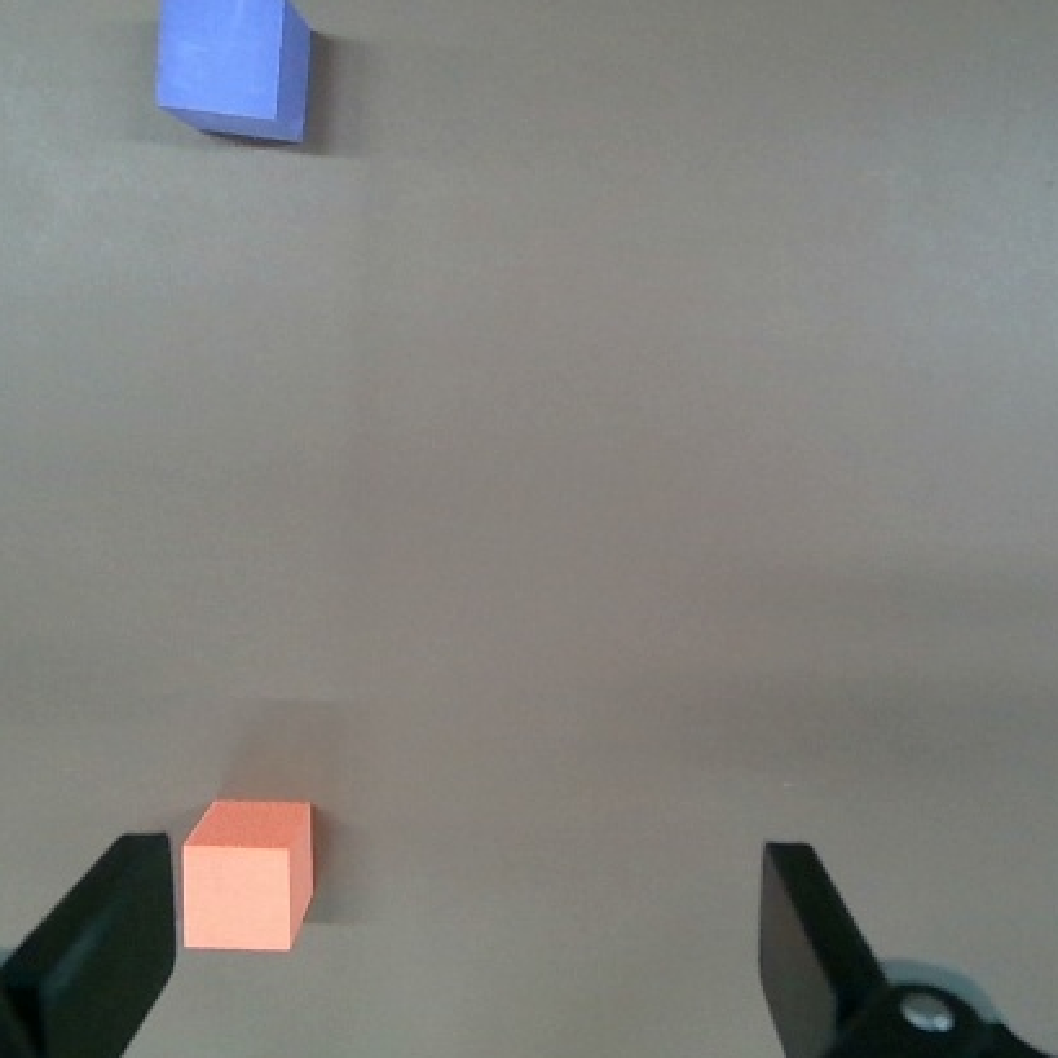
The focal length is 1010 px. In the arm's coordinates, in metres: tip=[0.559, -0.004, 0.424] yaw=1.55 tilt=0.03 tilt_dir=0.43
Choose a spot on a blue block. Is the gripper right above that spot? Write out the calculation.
Blue block: at (234, 45)
Spot straight below the gripper: (507, 497)
Error right in the picture ≈ -0.129 m
Error up in the picture ≈ 0.233 m
Picture right, in the arm's axes = (cos(yaw), sin(yaw)) = (cos(1.55), sin(1.55)) = (0.021, 1.000)
Picture up, in the arm's axes = (-sin(yaw), cos(yaw)) = (-1.000, 0.021)
Move = error right * picture right + error up * picture up = -0.129 * (0.021, 1.000) + 0.233 * (-1.000, 0.021) = (-0.236, -0.124) m
Target = tip + move = (0.559, -0.004) + (-0.236, -0.124) = (0.323, -0.128) m
Length of the move = sqrt((-0.236)^2 + (-0.124)^2) = 0.267 m
Lined up (within 0.02 m)? 0.267 >= 0.02, so no
